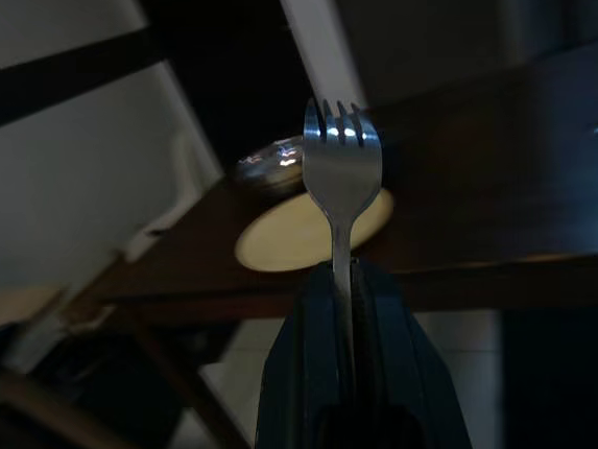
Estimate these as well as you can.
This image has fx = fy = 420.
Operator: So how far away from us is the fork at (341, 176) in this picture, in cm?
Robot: 12.1 cm
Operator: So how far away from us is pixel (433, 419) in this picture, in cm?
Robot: 6.5 cm
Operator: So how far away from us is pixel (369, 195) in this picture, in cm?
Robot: 12.0 cm
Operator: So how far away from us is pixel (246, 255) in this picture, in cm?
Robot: 54.0 cm
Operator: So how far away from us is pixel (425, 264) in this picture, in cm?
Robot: 39.6 cm
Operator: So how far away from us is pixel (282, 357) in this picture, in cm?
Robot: 7.7 cm
